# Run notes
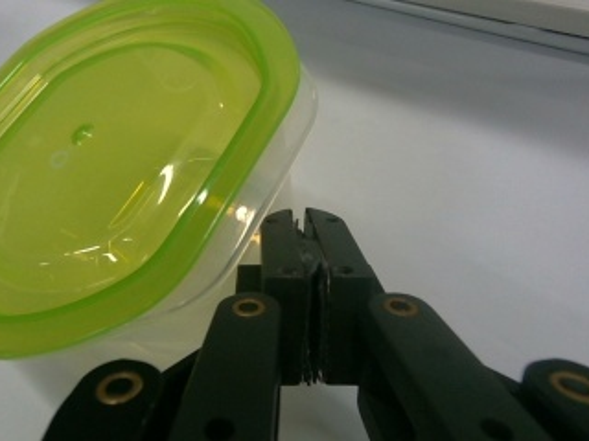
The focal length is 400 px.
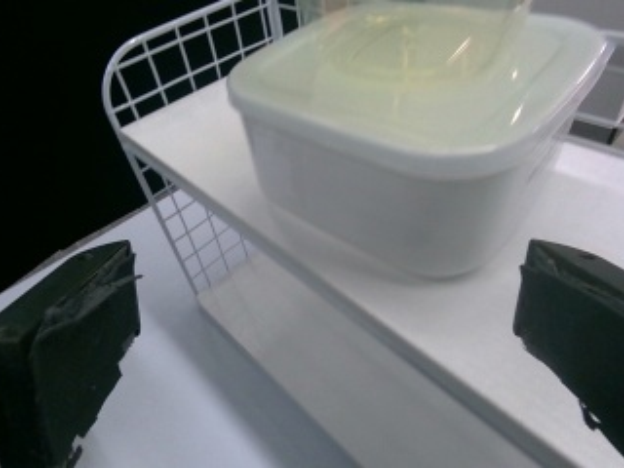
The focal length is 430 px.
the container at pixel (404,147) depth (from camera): 12.5 cm.
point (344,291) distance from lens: 16.7 cm.
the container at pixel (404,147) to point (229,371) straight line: 30.5 cm.
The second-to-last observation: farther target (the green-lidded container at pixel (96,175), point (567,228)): The green-lidded container at pixel (96,175).
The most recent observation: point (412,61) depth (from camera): 16.7 cm.
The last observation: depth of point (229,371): 37.2 cm.
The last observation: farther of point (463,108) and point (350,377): Point (350,377).
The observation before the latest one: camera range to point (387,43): 17.4 cm.
